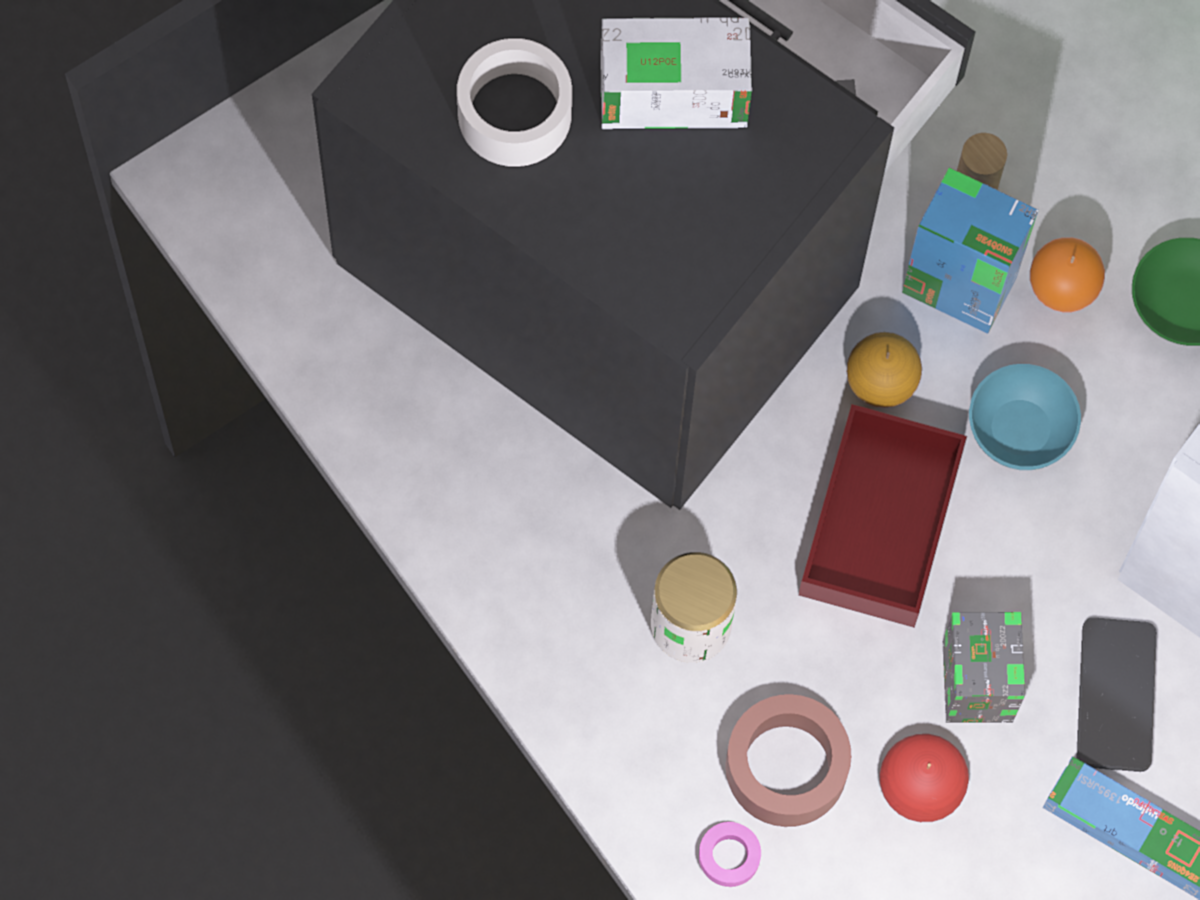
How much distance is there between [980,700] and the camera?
343.6cm

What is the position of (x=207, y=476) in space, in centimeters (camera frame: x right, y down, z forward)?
(-45.2, 3.1, 443.7)

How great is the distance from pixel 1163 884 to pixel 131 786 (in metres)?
1.337

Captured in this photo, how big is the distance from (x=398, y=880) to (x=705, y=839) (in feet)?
2.963

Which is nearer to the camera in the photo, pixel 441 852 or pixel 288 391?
pixel 288 391

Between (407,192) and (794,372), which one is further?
(794,372)

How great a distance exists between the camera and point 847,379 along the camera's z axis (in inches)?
142.39

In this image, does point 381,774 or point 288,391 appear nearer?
point 288,391

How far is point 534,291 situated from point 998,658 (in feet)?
1.755

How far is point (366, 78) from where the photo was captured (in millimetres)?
3302

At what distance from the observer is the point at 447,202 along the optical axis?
3.279 metres

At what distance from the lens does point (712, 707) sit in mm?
3511

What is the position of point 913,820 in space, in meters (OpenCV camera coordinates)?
(0.280, 0.331, 3.444)

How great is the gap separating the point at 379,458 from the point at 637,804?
1.333 feet

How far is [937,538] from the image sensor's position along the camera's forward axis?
352.0 cm

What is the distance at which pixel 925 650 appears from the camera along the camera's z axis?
3532 mm

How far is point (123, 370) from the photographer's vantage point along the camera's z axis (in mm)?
4477

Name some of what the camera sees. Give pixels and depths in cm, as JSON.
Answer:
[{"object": "box", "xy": [675, 72], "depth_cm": 322.6}]
